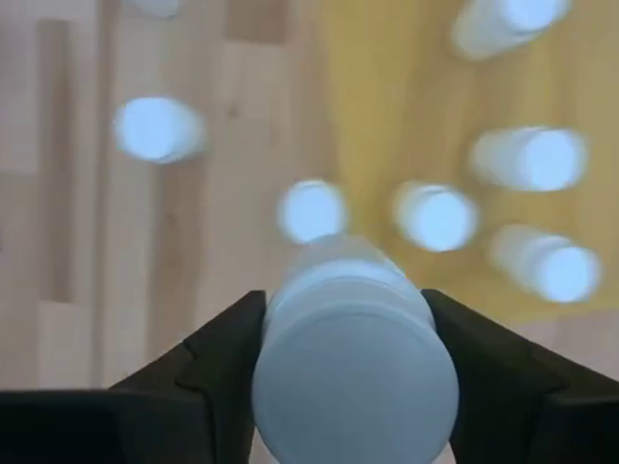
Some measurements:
What distance is the spot at (x=324, y=309) from the camera at? Answer in centimeters. 7.2 centimetres
Let me know whether the spot at (x=468, y=285) is farther from the camera than 20 centimetres. Yes
Report the depth value at the spot at (x=431, y=66). Answer in centimeters. 29.9 centimetres
Please compute the straight-line distance between the spot at (x=324, y=309) and the spot at (x=191, y=80). Answer in centimeters. 27.2 centimetres
